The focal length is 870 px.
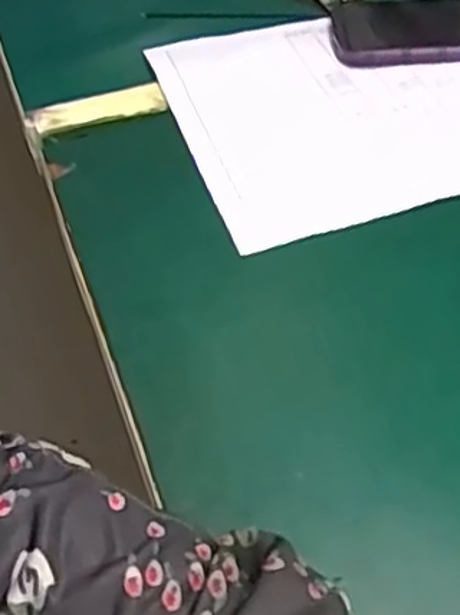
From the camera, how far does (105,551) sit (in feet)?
0.990

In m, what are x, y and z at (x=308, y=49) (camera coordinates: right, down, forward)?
(0.058, -0.189, 0.624)

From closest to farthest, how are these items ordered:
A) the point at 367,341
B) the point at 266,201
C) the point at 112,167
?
the point at 367,341, the point at 112,167, the point at 266,201

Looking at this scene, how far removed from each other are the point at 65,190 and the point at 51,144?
0.133 feet

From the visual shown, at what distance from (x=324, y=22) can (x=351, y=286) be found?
0.829 feet

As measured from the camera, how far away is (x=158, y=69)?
626 mm

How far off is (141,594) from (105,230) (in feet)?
0.848

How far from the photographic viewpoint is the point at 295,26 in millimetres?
634

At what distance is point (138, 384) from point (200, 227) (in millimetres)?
94

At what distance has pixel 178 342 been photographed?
0.491m

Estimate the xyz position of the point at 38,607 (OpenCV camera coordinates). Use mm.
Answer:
(-62, 95, 293)

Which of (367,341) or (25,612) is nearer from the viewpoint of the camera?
(25,612)

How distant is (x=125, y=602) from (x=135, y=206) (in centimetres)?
26.5

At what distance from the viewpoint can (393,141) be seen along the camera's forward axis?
1.787ft

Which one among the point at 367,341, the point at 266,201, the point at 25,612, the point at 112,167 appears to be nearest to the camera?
the point at 25,612

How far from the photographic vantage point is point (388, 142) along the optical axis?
545 millimetres

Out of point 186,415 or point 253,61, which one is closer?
point 186,415

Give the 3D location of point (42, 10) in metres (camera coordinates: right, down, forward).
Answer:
(-0.186, -0.293, 0.826)

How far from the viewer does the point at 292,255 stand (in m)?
0.491

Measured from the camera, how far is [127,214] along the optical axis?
508mm

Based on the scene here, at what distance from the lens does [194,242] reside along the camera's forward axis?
497mm

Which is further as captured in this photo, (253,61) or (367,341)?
(253,61)
